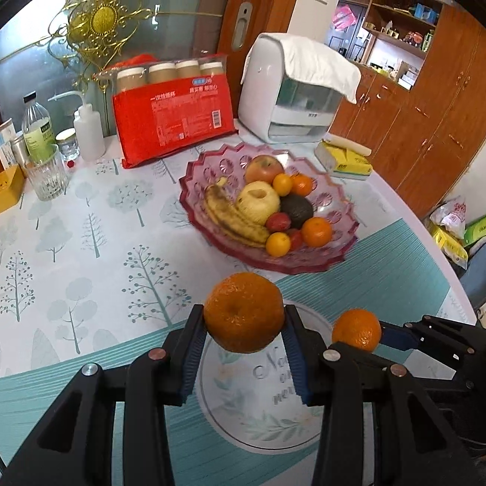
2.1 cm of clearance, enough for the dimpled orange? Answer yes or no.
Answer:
No
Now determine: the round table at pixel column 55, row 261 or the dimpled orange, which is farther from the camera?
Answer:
The round table
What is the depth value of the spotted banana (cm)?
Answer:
30.4 cm
